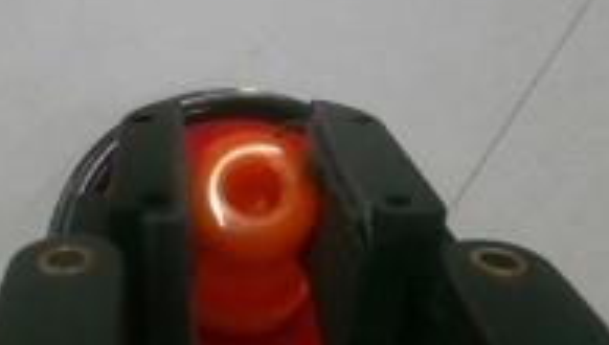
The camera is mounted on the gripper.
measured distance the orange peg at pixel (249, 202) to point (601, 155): 0.090m.
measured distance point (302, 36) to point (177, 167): 0.073m.
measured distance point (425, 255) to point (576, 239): 0.076m.
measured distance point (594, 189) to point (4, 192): 0.122m.
